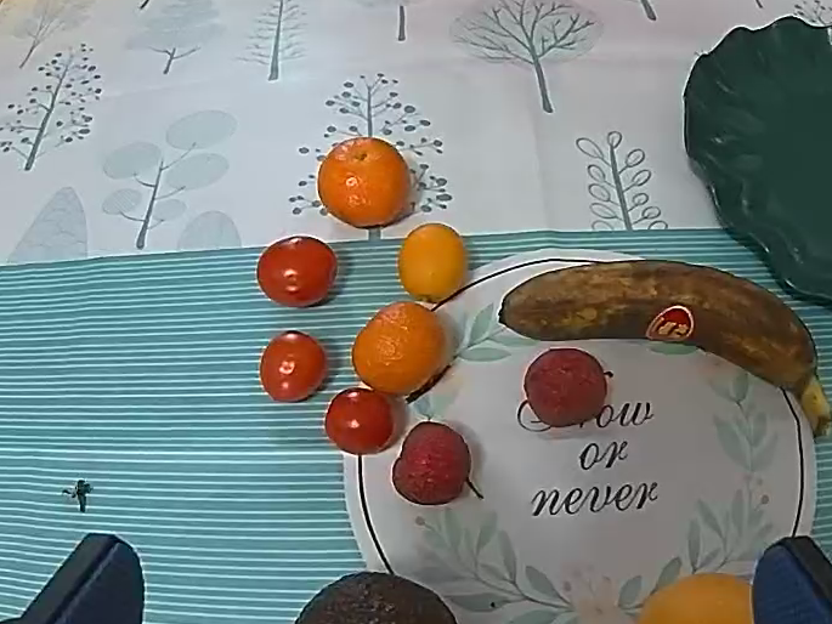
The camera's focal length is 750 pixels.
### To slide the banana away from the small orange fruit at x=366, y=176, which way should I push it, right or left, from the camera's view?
right

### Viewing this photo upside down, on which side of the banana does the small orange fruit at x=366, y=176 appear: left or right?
right

